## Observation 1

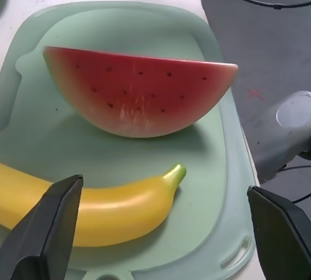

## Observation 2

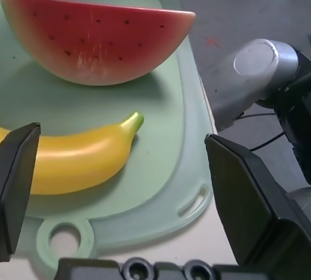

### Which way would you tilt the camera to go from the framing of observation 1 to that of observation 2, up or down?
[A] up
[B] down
[B]

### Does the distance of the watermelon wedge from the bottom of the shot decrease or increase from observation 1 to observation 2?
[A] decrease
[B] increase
[B]

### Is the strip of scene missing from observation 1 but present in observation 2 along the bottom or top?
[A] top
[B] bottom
[B]

